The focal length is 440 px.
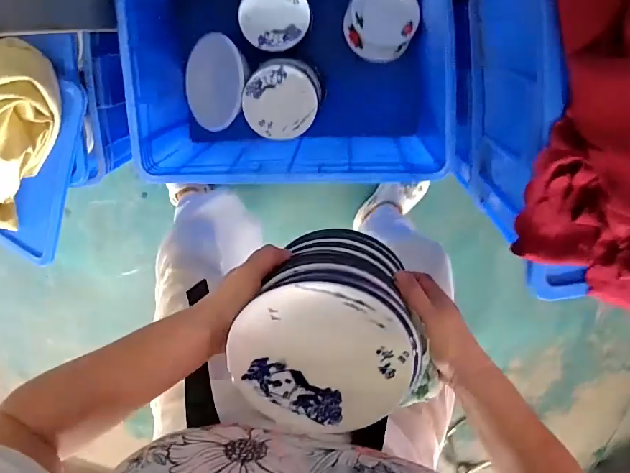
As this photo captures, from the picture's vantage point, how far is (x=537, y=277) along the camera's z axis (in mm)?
508

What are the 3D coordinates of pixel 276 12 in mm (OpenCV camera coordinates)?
(-73, -471, 844)

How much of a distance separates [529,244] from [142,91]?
0.73 metres

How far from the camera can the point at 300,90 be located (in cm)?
84.6

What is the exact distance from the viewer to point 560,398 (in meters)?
1.39

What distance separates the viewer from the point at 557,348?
1285mm

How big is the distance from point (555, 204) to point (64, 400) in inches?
21.08

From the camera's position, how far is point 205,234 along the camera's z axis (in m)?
0.86

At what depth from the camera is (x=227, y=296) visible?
0.37m

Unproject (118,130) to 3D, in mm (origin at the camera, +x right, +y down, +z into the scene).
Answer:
(-409, -218, 841)

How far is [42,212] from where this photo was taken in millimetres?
816

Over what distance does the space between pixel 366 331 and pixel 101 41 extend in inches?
30.08

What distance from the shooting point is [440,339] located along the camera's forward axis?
0.37 meters

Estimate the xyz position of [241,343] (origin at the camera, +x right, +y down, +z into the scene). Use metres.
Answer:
(-0.060, 0.091, 0.360)

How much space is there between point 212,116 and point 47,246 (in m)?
0.48

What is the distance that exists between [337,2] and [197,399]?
2.801 feet

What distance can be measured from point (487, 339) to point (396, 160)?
0.74m

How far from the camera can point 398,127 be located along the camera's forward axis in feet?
3.21
